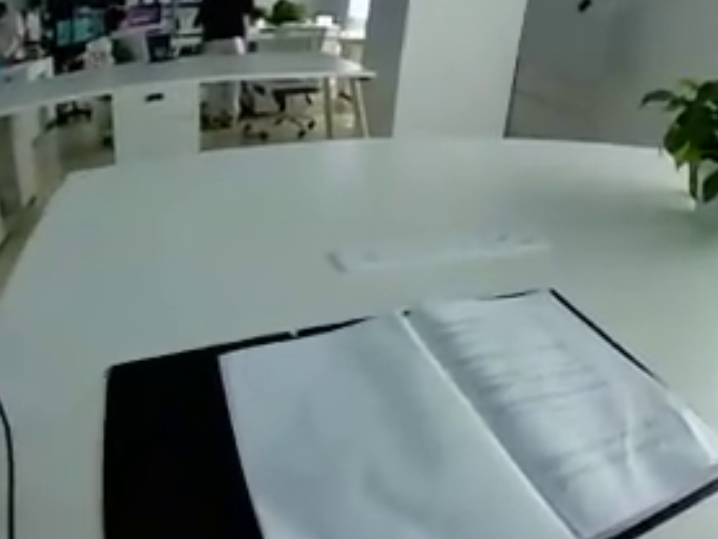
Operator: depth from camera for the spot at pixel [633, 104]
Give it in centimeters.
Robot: 285.1
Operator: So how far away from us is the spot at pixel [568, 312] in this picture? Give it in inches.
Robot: 22.1
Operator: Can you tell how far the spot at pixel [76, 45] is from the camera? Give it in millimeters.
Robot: 4697
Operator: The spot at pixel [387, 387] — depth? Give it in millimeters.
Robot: 444
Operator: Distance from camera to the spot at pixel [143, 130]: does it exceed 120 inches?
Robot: no
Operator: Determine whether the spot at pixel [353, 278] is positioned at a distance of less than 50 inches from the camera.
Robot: yes
